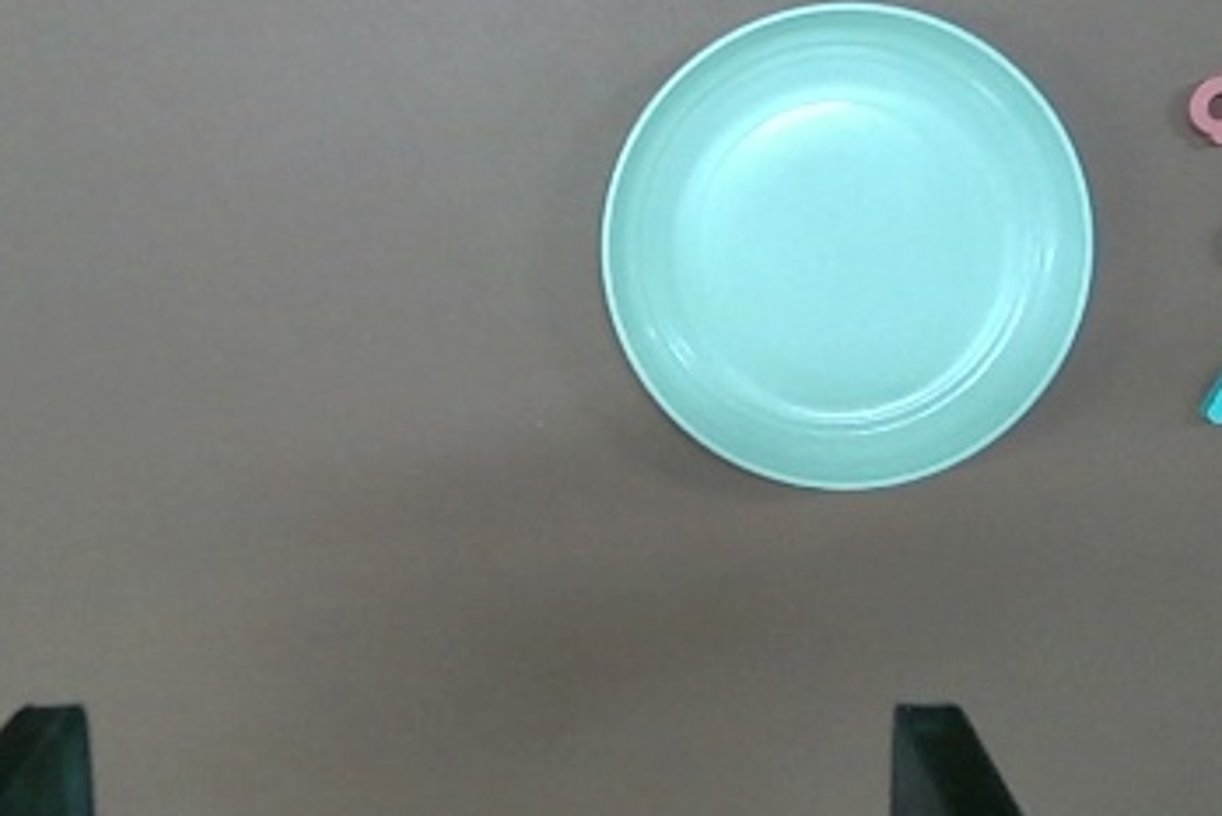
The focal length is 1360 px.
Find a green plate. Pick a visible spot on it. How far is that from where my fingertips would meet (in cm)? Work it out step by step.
Where the fingertips would meet: at (496, 735), depth ≈ 16.4 cm
Green plate: at (845, 222), depth ≈ 56.6 cm
Forward = object depth - fingertip depth = 56.6 - 16.4 = 40.2 cm
Right of the fingertips ≈ 12.0 cm
Down from the fingertips ≈ -6.2 cm
Distance = √(forward² + right² + down²) = √(40.2² + 12.0² + (-6.2)²) = 42.4 cm
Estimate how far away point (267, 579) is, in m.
0.590
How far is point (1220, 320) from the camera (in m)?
0.569
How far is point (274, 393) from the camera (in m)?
0.585
